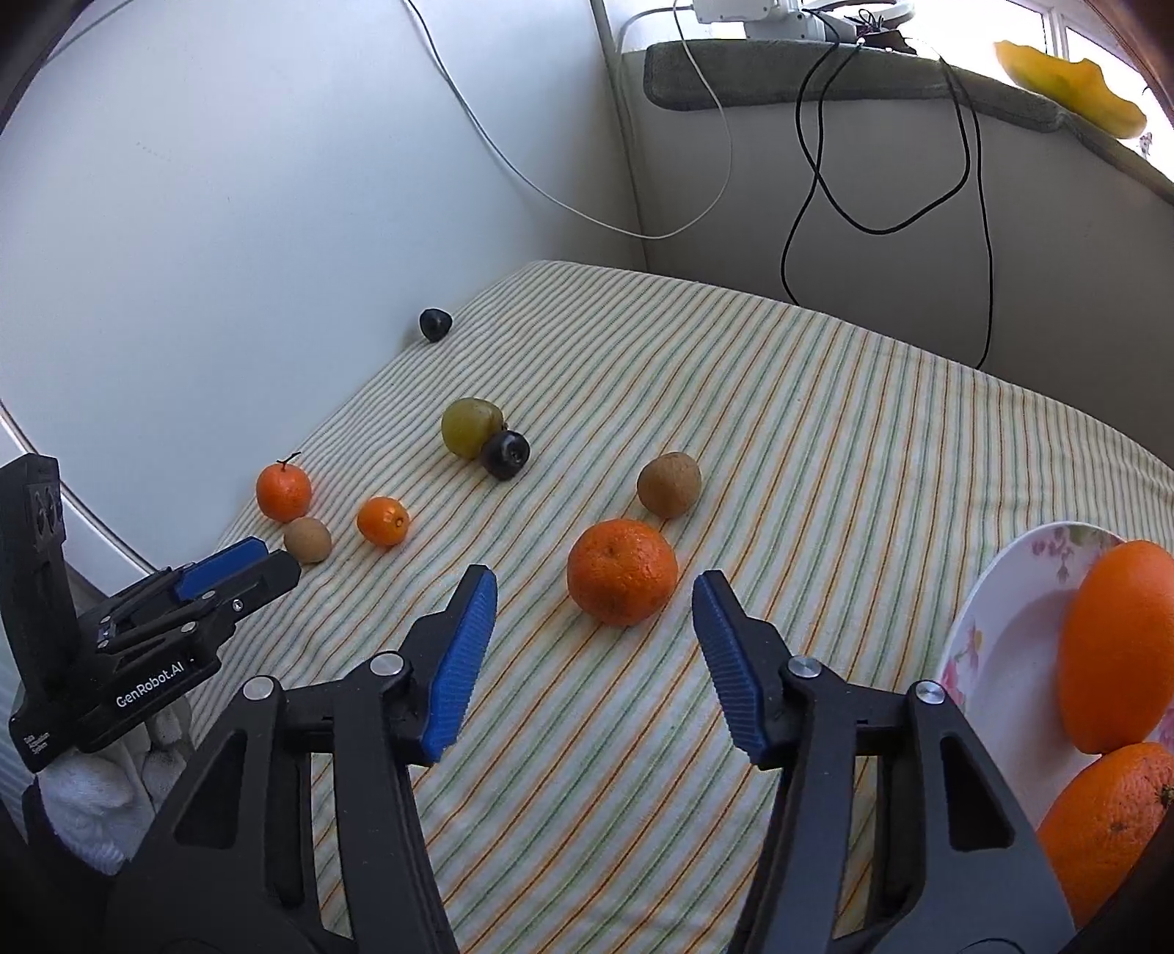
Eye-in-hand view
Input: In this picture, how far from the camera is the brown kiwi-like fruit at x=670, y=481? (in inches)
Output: 7.1
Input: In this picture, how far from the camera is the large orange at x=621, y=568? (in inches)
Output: 5.8
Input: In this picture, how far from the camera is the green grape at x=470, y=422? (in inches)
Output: 8.9
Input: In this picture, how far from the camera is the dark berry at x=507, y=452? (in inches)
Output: 8.5
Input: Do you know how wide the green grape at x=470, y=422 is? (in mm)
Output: 32
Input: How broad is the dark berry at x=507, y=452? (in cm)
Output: 2.4
